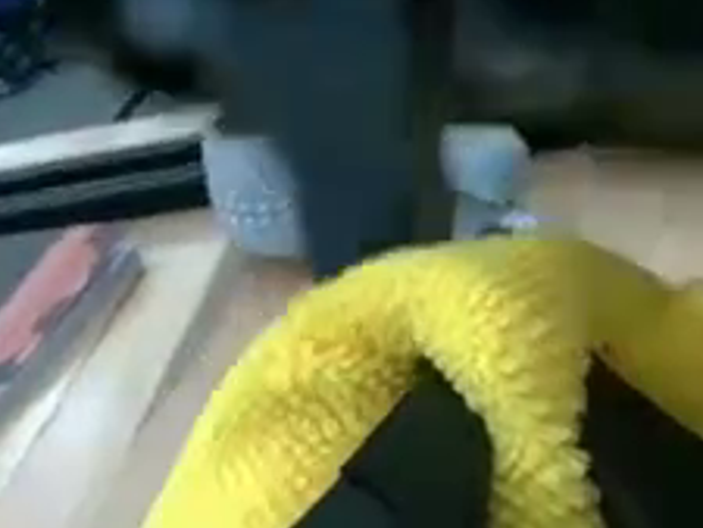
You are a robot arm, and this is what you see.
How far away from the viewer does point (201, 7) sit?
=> 131 mm
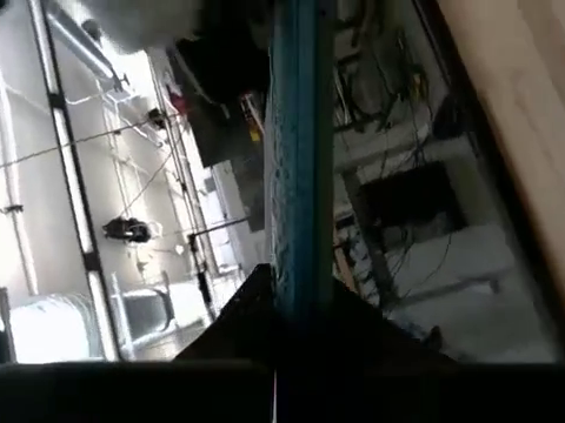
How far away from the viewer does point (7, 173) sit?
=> 3175 mm
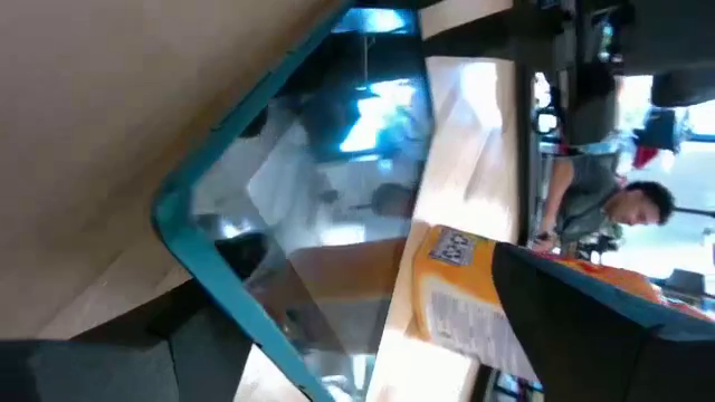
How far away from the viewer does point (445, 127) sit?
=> 280 mm
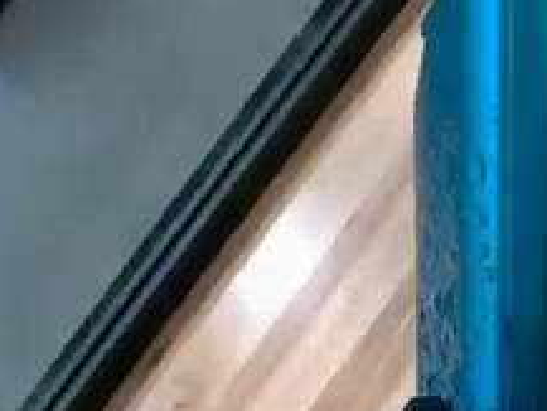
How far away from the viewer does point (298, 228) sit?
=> 431 mm
